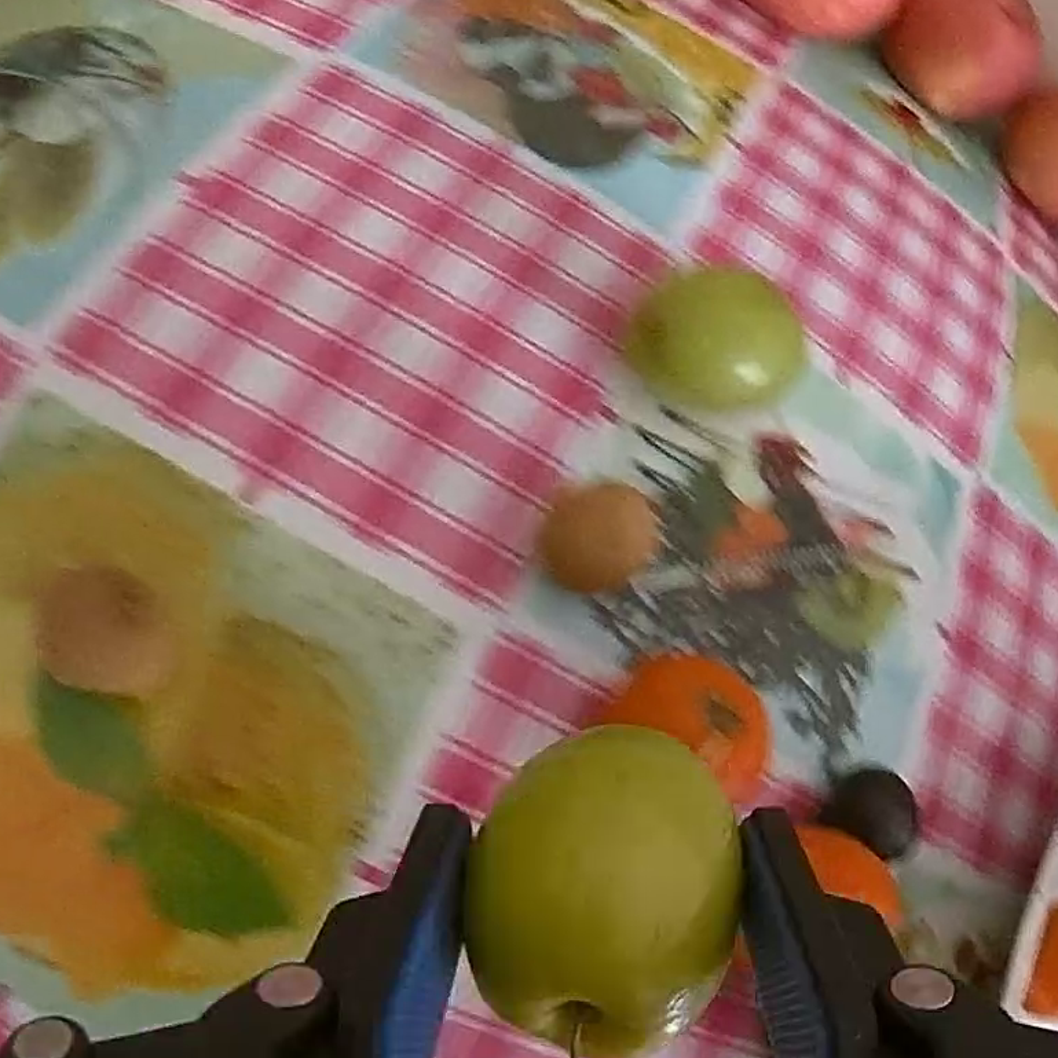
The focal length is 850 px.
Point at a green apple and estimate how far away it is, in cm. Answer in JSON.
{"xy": [606, 856], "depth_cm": 9.7}
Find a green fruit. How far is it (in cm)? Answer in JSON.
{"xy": [713, 341], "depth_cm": 19.5}
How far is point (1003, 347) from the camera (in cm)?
29.0
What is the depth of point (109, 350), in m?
0.17
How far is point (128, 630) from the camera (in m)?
0.14
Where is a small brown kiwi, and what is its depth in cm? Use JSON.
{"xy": [597, 534], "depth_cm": 18.1}
